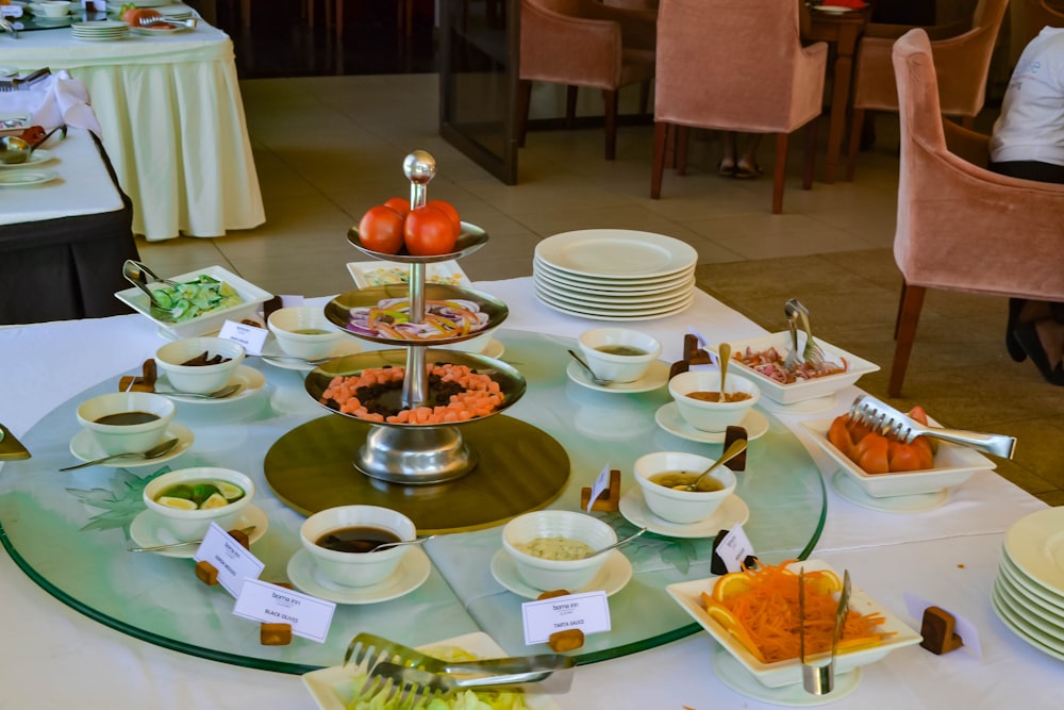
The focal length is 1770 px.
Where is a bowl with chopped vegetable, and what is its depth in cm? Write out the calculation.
Position in the image: (197, 301)
Opposite edges: (115, 297), (272, 295)
Span in the image = sqrt((272 - 115)^2 + (297 - 295)^2) = 157 px
Physical span ≈ 25.8 cm
Depth = focal length * physical span / span in the image = 1770 * 25.8 / 157 = 290.9 cm
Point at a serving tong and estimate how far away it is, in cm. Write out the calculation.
Position in the image: (916, 429)
Opposite edges: (850, 410), (1014, 450)
Span in the image = sqrt((1014 - 850)^2 + (450 - 410)^2) = 169 px
Physical span ≈ 23.6 cm
Depth = focal length * physical span / span in the image = 1770 * 23.6 / 169 = 247.2 cm
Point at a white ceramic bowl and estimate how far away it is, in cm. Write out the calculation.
Position in the image: (905, 481)
Opposite edges: (803, 428), (993, 468)
Span in the image = sqrt((993 - 803)^2 + (468 - 428)^2) = 194 px
Physical span ≈ 26.3 cm
Depth = focal length * physical span / span in the image = 1770 * 26.3 / 194 = 240.0 cm
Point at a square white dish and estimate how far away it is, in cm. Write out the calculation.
Position in the image: (793, 664)
Opposite edges: (669, 594), (916, 643)
Span in the image = sqrt((916 - 669)^2 + (643 - 594)^2) = 252 px
Physical span ≈ 28.8 cm
Depth = focal length * physical span / span in the image = 1770 * 28.8 / 252 = 202.3 cm
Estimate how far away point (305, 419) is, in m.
2.53
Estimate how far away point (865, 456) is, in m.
2.43
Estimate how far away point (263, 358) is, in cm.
268.7
